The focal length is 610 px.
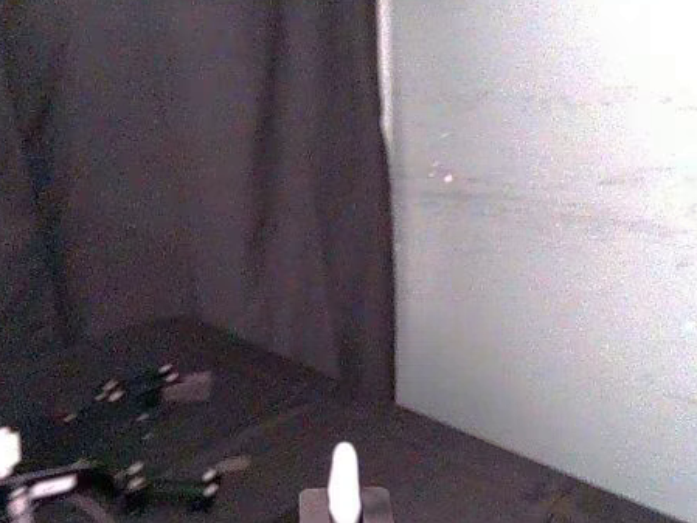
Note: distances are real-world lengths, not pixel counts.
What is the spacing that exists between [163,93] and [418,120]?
0.35m

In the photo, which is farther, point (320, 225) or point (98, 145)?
point (320, 225)

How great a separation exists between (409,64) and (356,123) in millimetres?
110

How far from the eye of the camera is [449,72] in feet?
2.74

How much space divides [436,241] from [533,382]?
0.24 m

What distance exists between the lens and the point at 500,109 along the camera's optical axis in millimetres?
801

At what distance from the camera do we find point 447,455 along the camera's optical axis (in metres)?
0.53

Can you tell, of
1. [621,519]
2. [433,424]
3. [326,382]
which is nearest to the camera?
[621,519]

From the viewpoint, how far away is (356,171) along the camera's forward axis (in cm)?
89.9

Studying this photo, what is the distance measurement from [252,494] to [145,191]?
0.47 meters

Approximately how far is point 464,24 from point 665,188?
12.53 inches

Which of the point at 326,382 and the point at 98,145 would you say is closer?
the point at 326,382

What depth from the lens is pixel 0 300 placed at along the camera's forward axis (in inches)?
28.05

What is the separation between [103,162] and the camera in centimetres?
76.6

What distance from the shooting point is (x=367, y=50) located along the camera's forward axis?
0.86m

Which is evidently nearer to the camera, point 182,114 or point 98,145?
point 98,145

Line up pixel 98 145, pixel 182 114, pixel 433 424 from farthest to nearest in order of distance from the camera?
1. pixel 182 114
2. pixel 98 145
3. pixel 433 424

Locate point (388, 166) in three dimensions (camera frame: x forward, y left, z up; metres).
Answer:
(0.914, -0.058, 0.139)

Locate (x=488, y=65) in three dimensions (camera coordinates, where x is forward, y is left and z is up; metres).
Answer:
(0.797, -0.176, 0.248)

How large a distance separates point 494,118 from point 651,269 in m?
0.26

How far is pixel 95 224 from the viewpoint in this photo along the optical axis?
2.558 ft

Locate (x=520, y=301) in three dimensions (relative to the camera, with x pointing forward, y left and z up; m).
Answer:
(0.844, -0.231, -0.055)

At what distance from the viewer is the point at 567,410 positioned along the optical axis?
83.4 centimetres
